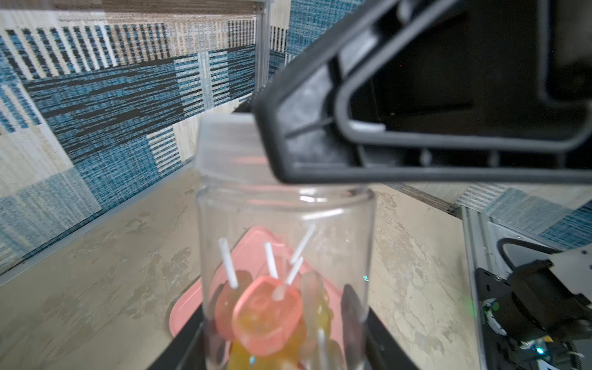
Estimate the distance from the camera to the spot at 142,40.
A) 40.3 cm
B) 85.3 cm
A) 40.3 cm
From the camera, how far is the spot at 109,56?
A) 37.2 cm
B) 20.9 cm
A) 37.2 cm
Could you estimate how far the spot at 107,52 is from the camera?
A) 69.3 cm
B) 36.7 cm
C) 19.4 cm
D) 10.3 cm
B) 36.7 cm
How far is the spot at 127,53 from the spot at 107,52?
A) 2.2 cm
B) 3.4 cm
B) 3.4 cm
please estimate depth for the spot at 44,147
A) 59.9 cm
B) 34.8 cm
B) 34.8 cm
